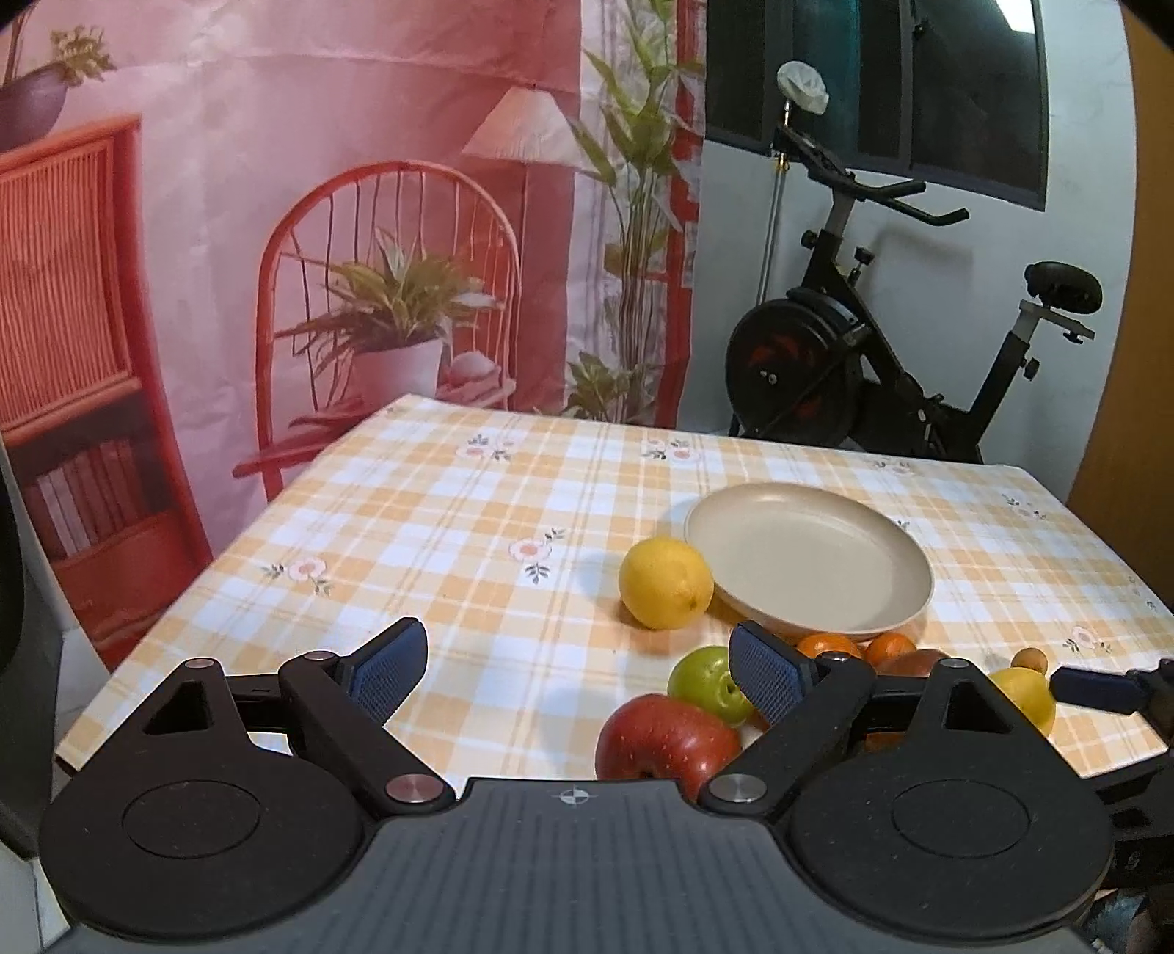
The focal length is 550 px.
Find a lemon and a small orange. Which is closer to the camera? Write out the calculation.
Lemon: at (666, 581), depth ≈ 30.9 cm
Small orange: at (894, 643), depth ≈ 27.8 cm
Compare the depths: 27.8 < 30.9
Closer: small orange
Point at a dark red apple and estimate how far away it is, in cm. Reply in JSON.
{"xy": [658, 737], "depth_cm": 20.0}
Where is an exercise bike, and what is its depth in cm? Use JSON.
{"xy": [797, 385], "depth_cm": 144.3}
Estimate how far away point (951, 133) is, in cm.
109.1
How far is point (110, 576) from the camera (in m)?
0.468
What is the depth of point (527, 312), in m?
0.838
